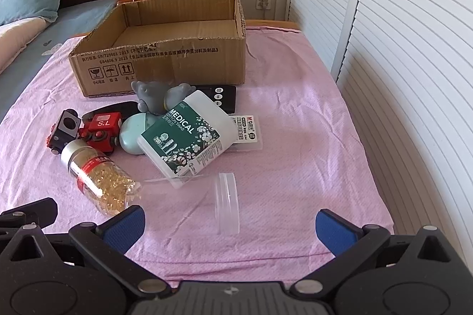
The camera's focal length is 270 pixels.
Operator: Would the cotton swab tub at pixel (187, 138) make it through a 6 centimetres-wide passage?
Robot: no
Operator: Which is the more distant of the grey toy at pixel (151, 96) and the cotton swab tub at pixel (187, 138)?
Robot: grey toy
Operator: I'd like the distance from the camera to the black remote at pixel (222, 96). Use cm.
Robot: 34.7
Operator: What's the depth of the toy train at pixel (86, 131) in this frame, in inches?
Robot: 11.0
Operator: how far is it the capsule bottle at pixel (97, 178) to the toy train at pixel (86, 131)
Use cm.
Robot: 9.1
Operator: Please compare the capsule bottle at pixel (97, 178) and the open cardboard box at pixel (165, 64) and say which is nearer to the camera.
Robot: capsule bottle
